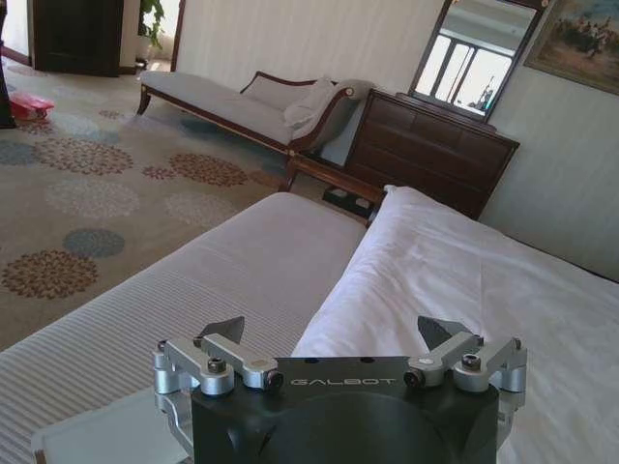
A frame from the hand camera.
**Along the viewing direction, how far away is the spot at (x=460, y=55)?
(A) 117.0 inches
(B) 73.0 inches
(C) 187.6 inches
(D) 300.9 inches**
A

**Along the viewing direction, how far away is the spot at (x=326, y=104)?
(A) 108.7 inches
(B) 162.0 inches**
A

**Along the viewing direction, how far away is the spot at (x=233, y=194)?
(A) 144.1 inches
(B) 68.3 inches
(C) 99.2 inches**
C

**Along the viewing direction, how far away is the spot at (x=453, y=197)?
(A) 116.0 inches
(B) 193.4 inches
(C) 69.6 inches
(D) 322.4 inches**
A

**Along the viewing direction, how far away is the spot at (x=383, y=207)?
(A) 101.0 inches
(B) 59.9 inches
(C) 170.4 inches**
B

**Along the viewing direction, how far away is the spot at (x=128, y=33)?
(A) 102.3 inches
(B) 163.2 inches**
B

